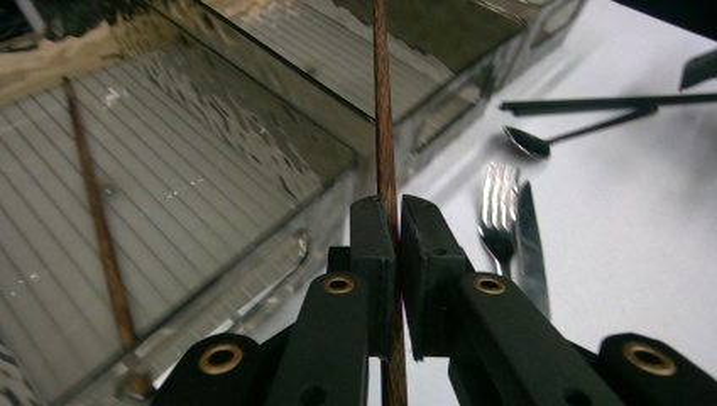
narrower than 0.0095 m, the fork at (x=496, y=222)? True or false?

false

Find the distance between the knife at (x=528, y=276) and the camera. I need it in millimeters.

213 mm

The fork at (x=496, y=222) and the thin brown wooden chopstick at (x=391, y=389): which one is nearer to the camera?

the thin brown wooden chopstick

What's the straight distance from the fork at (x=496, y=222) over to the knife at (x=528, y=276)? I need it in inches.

1.5 in

